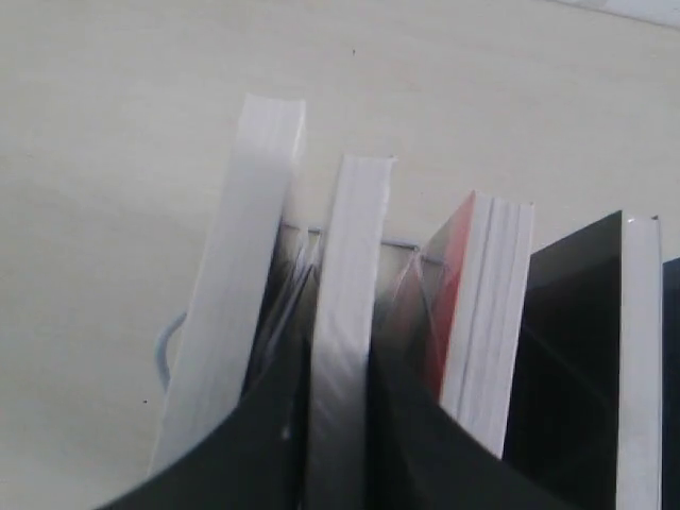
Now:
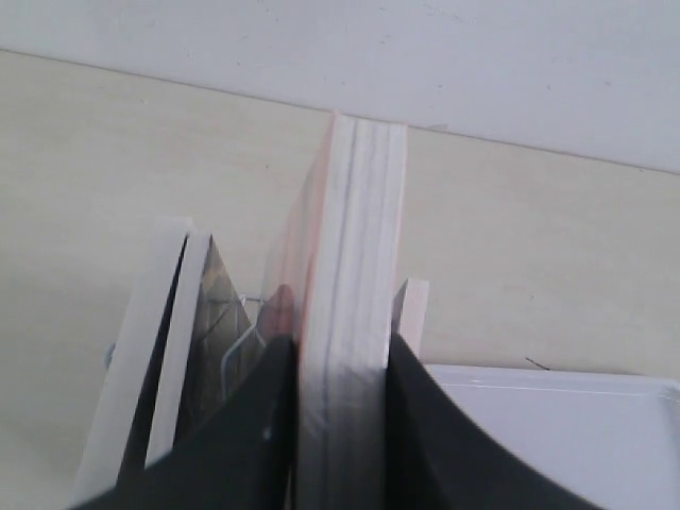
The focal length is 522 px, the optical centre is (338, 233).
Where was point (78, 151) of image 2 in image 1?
[103, 21]
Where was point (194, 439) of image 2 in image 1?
on the gripper
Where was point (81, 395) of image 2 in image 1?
[117, 350]
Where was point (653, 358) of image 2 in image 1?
out of view
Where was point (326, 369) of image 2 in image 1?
moved
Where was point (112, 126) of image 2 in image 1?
out of view
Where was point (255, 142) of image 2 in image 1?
[339, 17]
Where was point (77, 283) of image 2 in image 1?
[107, 200]
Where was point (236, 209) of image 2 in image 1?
[314, 110]
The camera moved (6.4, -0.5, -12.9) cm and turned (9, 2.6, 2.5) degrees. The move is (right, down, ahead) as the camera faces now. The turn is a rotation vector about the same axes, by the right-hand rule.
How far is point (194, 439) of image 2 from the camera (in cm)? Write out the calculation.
Match in image 1: it moves with the camera, so can't triangulate
Estimated depth ≈ 7.1 cm
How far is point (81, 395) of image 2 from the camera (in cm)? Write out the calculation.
Match in image 1: (117, 350)
Lens distortion: small
Corrected for the turn = (117, 350) rotated by (-9, -2.6, -2.5) degrees = (84, 455)
Disparity in y = 455 − 395 = 60 px
Pixels from centre = 455 − 233 = 222 px
Depth = (focal length × move down − pixels from centre × move ahead) / disparity = (522 × (-0.5) − 222 × (-12.9)) / 60 = (-261 − (-2863.8)) / 60 = 2602.8 / 60 = 43.4 cm
